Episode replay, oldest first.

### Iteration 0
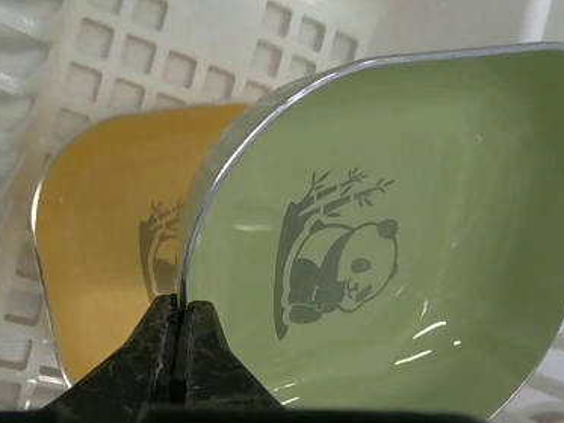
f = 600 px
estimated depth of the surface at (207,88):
31cm
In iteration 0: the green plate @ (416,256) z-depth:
22cm

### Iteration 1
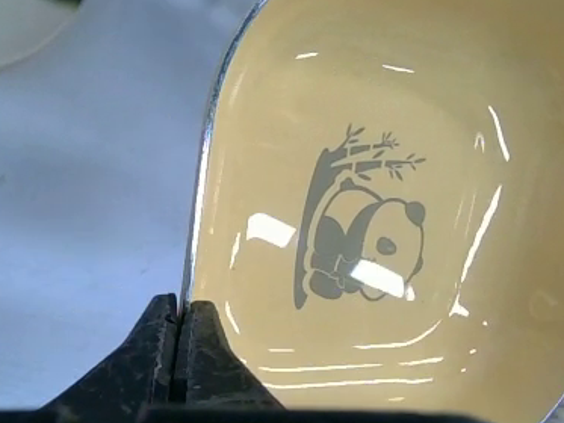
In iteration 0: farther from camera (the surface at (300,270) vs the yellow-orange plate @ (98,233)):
the yellow-orange plate @ (98,233)
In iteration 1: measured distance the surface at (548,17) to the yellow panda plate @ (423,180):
6cm

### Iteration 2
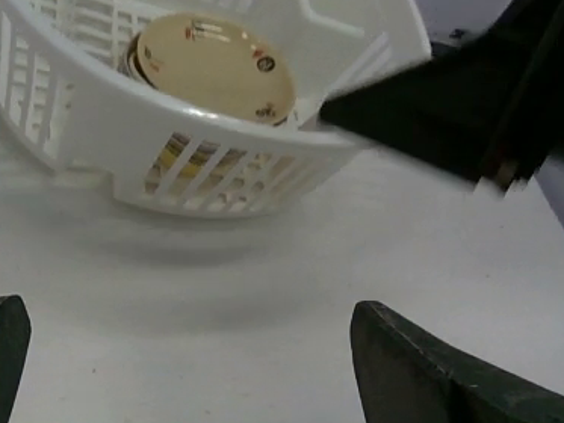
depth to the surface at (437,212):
73cm
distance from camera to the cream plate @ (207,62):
56cm
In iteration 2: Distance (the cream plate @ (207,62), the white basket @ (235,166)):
15cm
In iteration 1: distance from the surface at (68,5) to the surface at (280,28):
20cm
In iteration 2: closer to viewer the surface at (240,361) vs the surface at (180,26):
the surface at (240,361)
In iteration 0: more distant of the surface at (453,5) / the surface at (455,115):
the surface at (453,5)
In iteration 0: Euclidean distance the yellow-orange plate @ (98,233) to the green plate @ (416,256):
15cm
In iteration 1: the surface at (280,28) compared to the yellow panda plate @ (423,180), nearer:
the surface at (280,28)
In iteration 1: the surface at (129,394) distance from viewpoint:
8cm
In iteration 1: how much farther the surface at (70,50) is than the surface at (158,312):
20cm
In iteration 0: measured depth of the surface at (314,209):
19cm
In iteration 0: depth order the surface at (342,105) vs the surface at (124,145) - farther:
the surface at (124,145)
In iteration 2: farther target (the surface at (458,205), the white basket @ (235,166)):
the surface at (458,205)
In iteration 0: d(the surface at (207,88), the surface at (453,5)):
12cm
